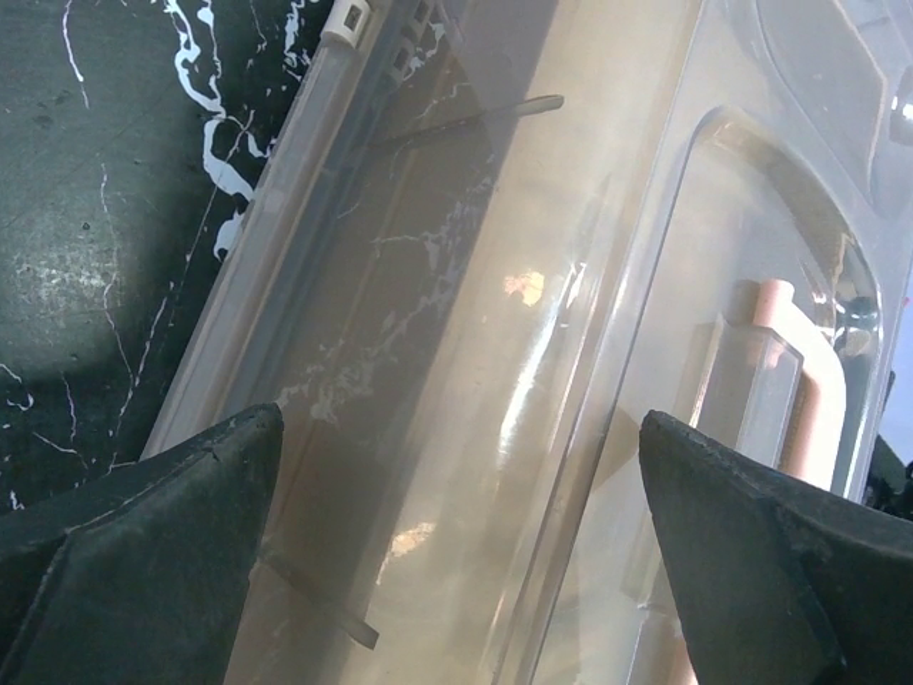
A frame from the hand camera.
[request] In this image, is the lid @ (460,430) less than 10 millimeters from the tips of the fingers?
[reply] no
